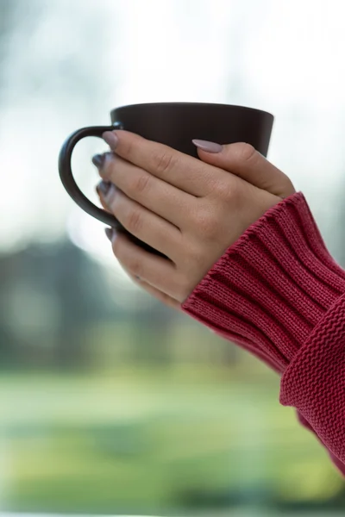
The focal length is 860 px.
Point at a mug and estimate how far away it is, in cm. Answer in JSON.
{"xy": [172, 135], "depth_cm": 56.3}
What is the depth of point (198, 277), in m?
0.570
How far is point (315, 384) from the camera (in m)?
0.542
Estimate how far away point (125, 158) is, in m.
0.581
